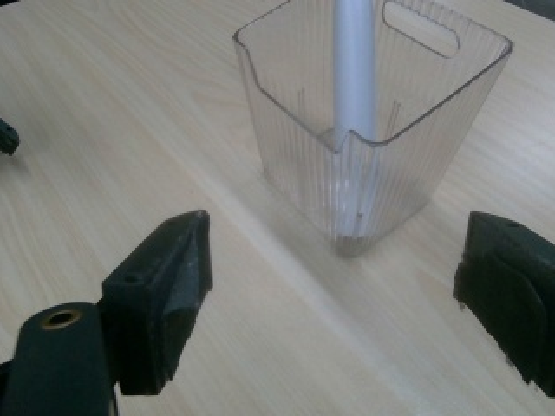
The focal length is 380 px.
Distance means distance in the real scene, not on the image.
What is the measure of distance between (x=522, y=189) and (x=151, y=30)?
38.4cm

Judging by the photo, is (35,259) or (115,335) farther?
(35,259)

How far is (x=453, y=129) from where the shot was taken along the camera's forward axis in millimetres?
182

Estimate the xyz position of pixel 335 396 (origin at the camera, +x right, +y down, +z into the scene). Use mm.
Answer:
(30, 98, 193)

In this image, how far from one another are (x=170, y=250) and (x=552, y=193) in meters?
0.284

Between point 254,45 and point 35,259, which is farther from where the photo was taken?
point 35,259

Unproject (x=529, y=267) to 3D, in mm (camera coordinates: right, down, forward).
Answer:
(51, 12, 72)

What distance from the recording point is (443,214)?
252 mm

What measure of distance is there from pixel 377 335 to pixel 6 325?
0.215 meters

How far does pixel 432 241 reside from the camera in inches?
9.45

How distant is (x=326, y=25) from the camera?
0.764 feet

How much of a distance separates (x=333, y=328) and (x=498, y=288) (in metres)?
0.142

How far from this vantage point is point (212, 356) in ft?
0.684

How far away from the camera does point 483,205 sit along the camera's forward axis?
0.833 feet

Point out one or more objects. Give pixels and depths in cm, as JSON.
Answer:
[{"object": "cup", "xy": [299, 163], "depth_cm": 21.3}, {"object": "toothbrush handle", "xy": [354, 70], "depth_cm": 20.6}]

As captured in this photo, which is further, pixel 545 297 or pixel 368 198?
pixel 368 198

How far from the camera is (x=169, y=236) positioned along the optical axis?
3.35 inches

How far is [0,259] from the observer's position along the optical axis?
0.253 m
